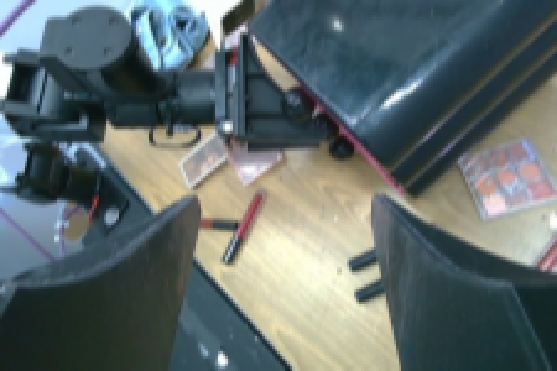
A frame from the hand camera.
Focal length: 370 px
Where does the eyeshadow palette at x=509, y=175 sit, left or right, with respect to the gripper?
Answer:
right
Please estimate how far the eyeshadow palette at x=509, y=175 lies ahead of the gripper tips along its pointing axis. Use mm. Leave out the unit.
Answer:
132
